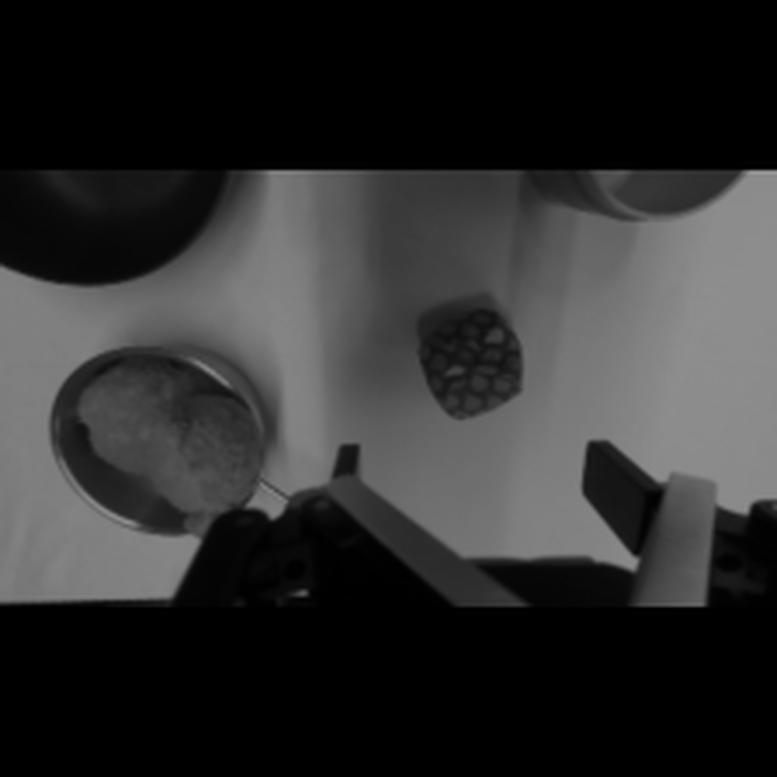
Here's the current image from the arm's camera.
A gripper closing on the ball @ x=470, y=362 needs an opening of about 6 centimetres.
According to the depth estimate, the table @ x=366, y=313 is 29 centimetres from the camera.
